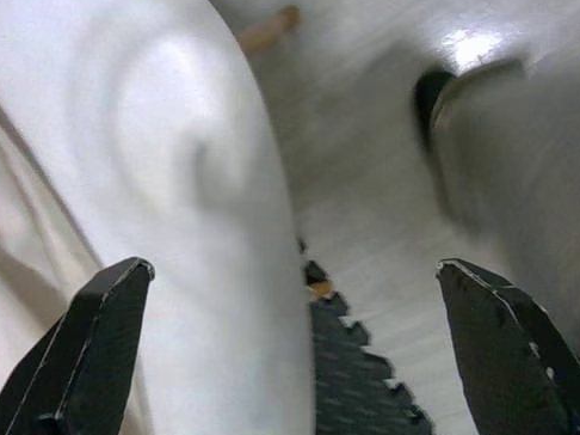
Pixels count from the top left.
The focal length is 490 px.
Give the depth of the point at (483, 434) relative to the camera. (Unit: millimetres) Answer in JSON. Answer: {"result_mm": 93}
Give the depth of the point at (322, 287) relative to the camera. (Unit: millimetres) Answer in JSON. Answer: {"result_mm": 727}
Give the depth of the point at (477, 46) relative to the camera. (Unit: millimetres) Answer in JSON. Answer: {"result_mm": 570}
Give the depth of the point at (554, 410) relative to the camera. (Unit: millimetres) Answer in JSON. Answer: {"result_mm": 72}
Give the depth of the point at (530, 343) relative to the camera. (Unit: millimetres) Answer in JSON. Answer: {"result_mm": 79}
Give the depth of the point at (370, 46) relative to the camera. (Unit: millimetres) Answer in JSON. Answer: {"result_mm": 582}
